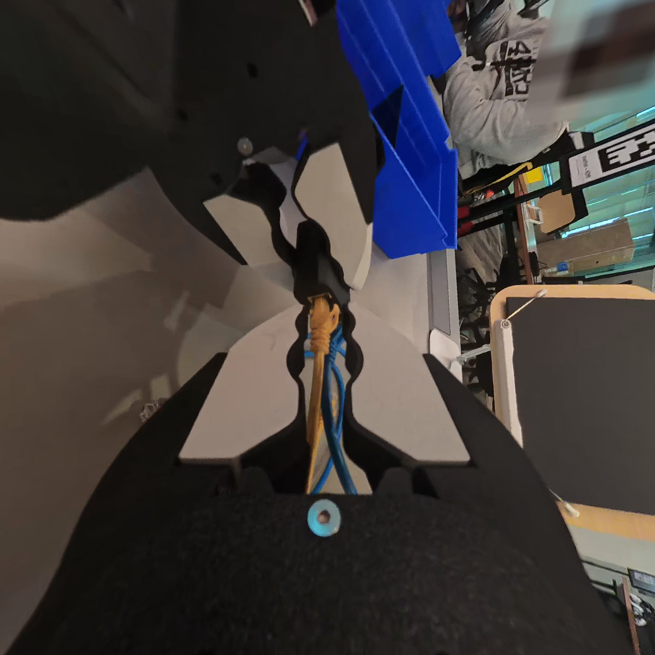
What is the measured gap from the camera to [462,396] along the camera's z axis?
79 millimetres

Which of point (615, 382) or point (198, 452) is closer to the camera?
point (198, 452)

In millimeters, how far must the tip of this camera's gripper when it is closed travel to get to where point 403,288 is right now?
375

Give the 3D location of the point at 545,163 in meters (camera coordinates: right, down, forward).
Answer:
(0.896, -0.674, 1.128)

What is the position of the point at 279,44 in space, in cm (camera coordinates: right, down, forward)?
(-1.5, -8.8, 8.6)

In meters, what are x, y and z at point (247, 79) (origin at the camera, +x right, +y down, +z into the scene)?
(-0.027, -0.083, 0.093)

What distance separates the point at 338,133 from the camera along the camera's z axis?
107 millimetres

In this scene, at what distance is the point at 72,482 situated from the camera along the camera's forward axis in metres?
0.153

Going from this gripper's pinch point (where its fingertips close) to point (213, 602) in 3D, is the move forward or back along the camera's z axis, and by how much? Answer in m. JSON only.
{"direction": "back", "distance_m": 0.103}

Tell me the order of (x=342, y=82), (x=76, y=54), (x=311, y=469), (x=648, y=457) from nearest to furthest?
(x=76, y=54) < (x=342, y=82) < (x=311, y=469) < (x=648, y=457)

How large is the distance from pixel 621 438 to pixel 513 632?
1.656 feet

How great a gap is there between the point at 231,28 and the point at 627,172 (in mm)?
1104

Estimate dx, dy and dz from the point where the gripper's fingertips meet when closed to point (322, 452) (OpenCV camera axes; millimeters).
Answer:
(-5, 143, 149)

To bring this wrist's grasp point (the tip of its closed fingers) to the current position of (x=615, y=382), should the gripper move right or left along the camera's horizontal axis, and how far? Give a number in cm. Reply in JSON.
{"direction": "right", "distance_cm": 40.6}

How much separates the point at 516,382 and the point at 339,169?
1.391 ft

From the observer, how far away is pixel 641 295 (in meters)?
0.415

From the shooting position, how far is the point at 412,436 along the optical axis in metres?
0.068

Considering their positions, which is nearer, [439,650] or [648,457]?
[439,650]

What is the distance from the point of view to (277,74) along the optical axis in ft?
0.301

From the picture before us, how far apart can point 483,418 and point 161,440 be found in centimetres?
8.1

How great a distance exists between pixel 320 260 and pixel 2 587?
0.725ft

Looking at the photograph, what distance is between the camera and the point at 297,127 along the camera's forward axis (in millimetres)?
105

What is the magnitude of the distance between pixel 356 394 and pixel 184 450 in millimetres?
45

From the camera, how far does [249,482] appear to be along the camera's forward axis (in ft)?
0.188

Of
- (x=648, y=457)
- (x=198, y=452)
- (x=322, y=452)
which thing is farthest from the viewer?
(x=648, y=457)

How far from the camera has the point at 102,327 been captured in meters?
0.172

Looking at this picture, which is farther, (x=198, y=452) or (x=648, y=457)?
(x=648, y=457)
